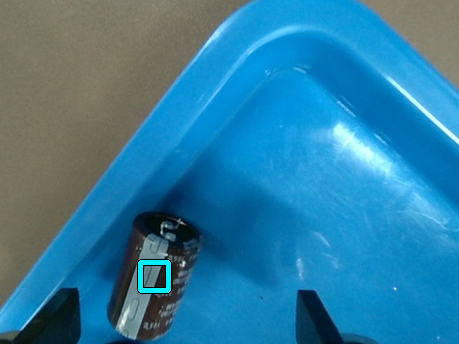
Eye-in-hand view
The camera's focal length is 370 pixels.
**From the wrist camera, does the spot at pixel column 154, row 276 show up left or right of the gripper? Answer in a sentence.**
For the spot at pixel column 154, row 276, it's left.

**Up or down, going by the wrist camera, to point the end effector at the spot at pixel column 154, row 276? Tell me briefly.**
Direction: up.

